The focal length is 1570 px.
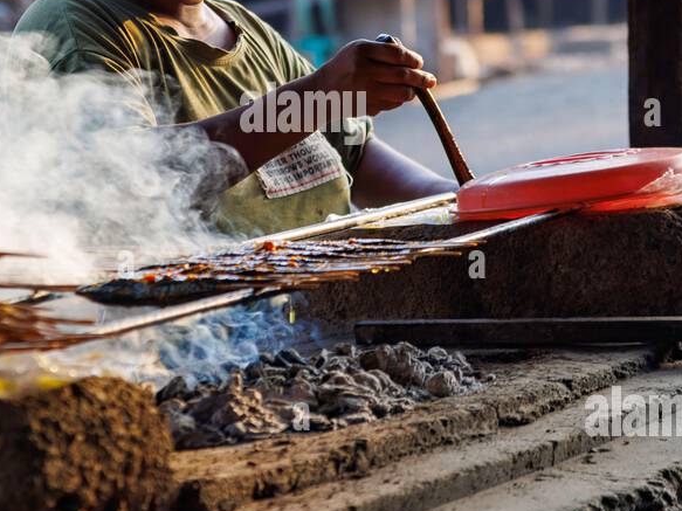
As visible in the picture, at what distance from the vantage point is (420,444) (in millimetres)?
2583

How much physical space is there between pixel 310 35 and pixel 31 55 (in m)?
13.0

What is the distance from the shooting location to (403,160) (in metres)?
4.11

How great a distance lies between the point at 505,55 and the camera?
18996 mm

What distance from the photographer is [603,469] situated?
2640 mm

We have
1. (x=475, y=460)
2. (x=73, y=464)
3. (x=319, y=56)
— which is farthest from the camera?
(x=319, y=56)

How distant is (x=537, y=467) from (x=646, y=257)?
90cm

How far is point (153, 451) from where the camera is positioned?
7.32 feet

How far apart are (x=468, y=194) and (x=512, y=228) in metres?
0.32

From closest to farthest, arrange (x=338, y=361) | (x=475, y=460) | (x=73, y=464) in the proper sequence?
(x=73, y=464) < (x=475, y=460) < (x=338, y=361)

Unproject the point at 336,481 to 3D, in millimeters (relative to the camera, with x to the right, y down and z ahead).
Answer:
(-8, 344, 2416)

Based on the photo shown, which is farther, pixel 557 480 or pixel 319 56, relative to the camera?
pixel 319 56

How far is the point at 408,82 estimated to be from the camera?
3193 millimetres

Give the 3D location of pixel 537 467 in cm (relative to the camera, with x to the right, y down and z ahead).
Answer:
(32, 35, 262)

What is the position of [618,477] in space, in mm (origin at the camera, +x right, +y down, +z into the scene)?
(451, 361, 2588)

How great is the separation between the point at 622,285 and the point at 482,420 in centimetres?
83

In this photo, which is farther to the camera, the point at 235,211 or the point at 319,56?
the point at 319,56

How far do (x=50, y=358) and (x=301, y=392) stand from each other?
0.57 metres

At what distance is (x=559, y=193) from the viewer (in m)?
3.34

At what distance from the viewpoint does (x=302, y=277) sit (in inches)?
104

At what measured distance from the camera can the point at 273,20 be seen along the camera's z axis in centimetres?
1768

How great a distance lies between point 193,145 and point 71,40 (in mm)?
337

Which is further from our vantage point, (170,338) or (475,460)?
(170,338)
